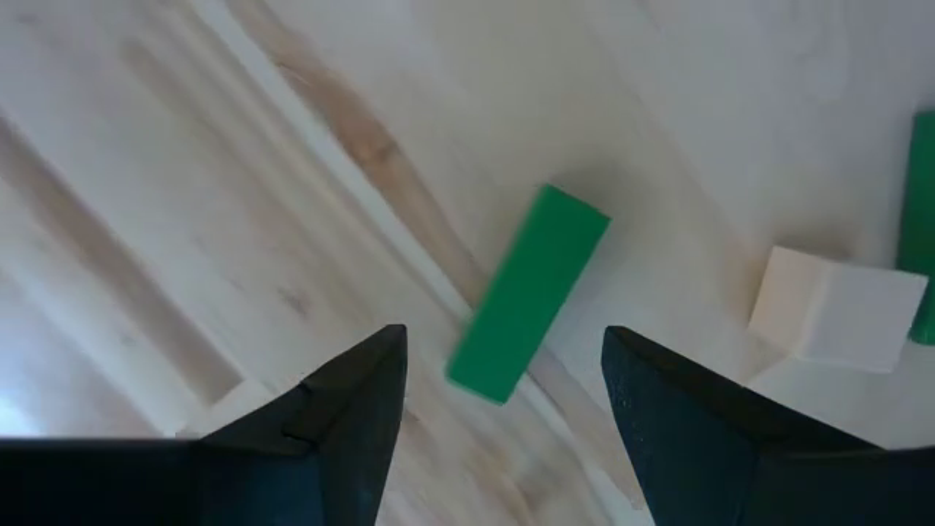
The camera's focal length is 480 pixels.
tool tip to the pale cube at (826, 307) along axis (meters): 0.035
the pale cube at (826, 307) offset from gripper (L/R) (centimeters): right 9.9
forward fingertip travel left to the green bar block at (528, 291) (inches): 1.8
